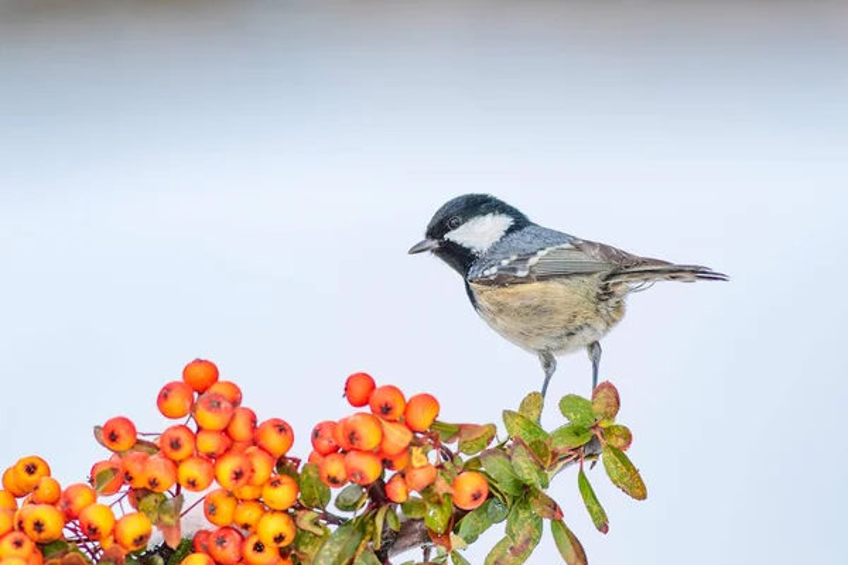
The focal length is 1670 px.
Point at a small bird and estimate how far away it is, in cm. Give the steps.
Pixel: (542, 278)
Edges: (426, 236), (725, 278)
Apparent span = sqrt((725 - 426)^2 + (278 - 236)^2) = 302 px
Physical span ≈ 9.8 cm
Distance from the camera = focal length * physical span / apparent span = 1670 * 9.8 / 302 = 54.2 cm
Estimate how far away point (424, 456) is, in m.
0.37
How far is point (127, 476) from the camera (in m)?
0.36
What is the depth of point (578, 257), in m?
0.53
